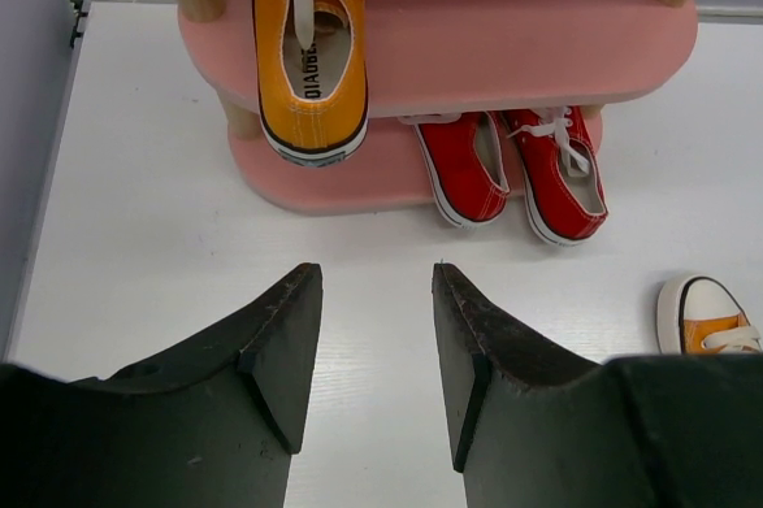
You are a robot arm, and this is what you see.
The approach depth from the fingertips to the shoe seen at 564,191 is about 214 millimeters.
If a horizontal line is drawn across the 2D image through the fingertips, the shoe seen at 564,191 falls above it.
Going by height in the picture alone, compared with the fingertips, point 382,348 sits lower.
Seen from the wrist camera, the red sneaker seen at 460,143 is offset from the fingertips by 67 millimeters right.
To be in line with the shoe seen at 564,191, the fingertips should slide 154 millimeters right.
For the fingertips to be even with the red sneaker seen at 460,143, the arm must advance 268 millimeters.
